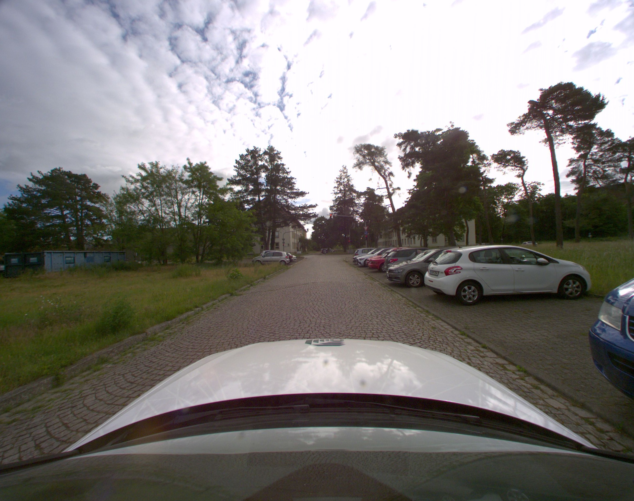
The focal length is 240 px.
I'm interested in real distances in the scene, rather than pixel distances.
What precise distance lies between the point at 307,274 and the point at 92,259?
17.9m

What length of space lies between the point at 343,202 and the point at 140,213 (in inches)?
1904

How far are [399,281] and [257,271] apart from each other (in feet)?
28.4

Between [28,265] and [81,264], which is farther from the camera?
[81,264]

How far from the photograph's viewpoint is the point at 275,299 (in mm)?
7383

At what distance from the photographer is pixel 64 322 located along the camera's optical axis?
4793 millimetres

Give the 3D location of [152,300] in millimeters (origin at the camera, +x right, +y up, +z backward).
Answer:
(-5177, -1559, -7283)

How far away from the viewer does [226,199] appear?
22.4m

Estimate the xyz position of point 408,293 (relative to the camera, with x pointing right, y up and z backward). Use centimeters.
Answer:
(286, -145, -779)

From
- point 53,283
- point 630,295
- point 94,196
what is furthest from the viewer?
point 94,196

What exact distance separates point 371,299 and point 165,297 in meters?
6.33

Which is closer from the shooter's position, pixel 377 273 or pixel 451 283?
pixel 451 283

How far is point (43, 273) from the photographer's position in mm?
14378

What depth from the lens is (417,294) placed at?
7.72m

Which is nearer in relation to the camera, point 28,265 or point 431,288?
point 431,288

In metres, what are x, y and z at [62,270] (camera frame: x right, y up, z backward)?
(-18.05, -1.46, -16.57)

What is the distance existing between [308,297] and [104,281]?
45.1 ft

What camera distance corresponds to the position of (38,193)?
4241 centimetres

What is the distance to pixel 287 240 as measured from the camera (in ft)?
239

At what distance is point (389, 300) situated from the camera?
687 centimetres

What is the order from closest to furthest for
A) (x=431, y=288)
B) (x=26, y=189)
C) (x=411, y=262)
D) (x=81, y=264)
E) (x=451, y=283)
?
1. (x=451, y=283)
2. (x=431, y=288)
3. (x=411, y=262)
4. (x=81, y=264)
5. (x=26, y=189)

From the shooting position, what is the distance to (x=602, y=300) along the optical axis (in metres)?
2.25

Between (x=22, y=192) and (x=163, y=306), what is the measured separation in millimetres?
59878
